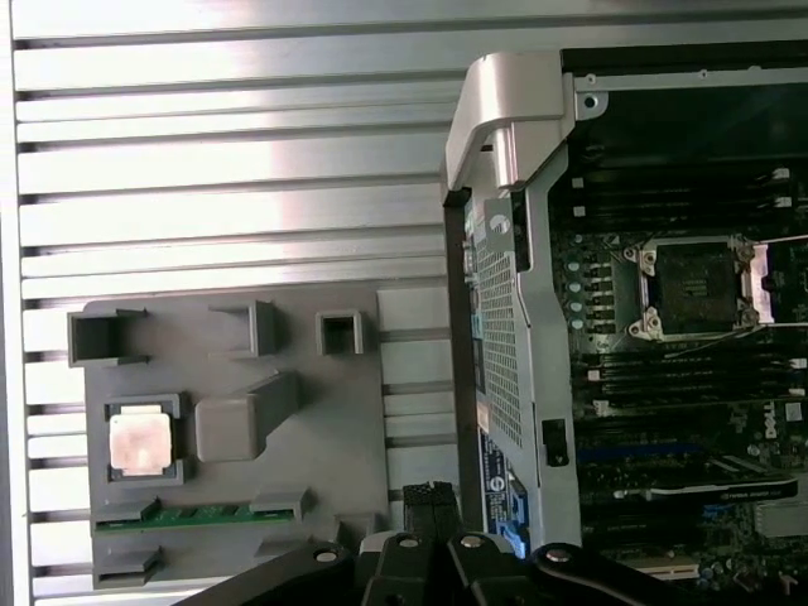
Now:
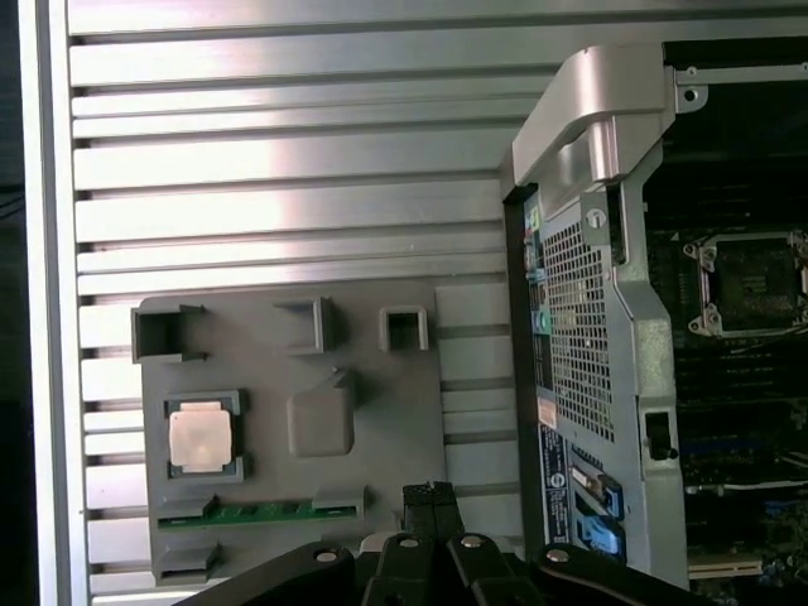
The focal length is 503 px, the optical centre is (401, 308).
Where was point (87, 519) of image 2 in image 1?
[30, 522]
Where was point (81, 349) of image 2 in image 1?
[25, 352]
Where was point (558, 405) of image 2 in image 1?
[489, 410]
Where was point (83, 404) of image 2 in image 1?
[27, 407]
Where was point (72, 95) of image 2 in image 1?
[16, 99]
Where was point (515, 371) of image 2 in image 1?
[455, 375]
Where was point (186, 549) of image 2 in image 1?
[126, 552]
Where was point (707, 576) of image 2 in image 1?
hidden
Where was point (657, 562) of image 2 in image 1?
hidden
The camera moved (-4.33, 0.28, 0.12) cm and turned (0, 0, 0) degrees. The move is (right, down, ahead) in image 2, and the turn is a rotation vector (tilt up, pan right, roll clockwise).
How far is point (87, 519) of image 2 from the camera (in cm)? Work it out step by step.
Match in image 1: (30, 522)
Lens distortion: small
Without the rotation = (30, 522) rotated by (0, 0, 0) degrees = (30, 522)
Shift in x = 30 - 87 = -57 px
Pixels from centre = 30 - 401 = -371 px
Depth = (focal length * move right - pixels from centre * move ahead) / shift = (503 * (-4.33) - (-371) * 0.12) / (-57) = (-2177.99 - (-44.52)) / (-57) = -2133.47 / (-57) = 37.4 cm
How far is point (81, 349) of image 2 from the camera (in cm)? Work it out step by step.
Match in image 1: (25, 352)
Lens distortion: small
Without the rotation = (25, 352) rotated by (0, 0, 0) degrees = (25, 352)
Shift in x = 25 - 81 = -56 px
Pixels from centre = 25 - 401 = -376 px
Depth = (focal length * move right - pixels from centre * move ahead) / shift = (503 * (-4.33) - (-376) * 0.12) / (-56) = (-2177.99 - (-45.12)) / (-56) = -2132.87 / (-56) = 38.1 cm
